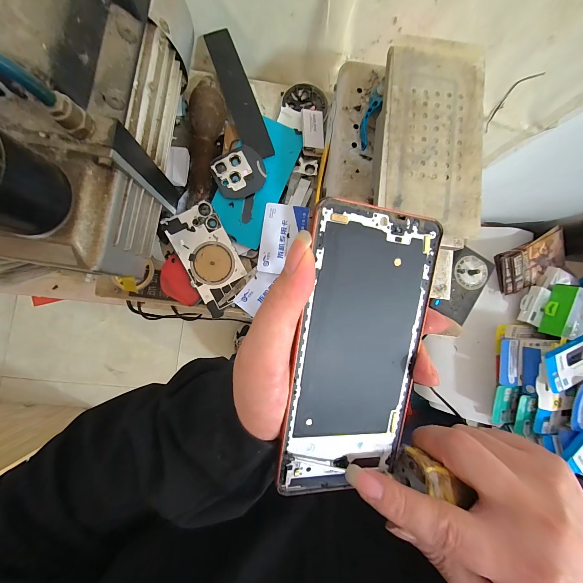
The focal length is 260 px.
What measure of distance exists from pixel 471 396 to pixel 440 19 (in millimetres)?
886

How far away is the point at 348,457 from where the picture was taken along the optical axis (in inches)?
6.09

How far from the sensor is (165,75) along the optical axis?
240mm

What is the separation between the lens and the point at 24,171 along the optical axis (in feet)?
0.49

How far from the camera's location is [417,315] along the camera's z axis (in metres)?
0.15

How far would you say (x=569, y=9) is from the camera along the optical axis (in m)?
0.28

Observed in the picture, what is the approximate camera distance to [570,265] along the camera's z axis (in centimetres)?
81.3

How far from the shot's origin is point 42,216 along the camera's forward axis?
0.560 feet

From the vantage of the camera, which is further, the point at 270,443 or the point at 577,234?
the point at 577,234

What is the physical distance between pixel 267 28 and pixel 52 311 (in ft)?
5.04

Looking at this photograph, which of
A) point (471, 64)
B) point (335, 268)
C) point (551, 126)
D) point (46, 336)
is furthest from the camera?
point (46, 336)

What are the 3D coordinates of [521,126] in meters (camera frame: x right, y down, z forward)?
(0.389, -0.278, 0.440)

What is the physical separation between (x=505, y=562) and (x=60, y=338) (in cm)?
170.8

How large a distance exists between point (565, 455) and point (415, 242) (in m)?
0.93

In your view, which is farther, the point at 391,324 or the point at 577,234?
the point at 577,234

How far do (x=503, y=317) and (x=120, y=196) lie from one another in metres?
0.96

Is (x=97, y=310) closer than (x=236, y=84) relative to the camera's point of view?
No

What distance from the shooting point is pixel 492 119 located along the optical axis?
42.5cm

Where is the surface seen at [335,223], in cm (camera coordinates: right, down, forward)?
(2.2, -3.4, 13.1)

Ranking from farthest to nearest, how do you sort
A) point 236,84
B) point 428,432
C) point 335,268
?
point 236,84 → point 428,432 → point 335,268

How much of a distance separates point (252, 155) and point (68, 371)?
1.57 m

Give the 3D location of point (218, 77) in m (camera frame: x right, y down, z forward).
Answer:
(-0.094, -0.276, 0.335)

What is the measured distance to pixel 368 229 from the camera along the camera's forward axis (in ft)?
0.45
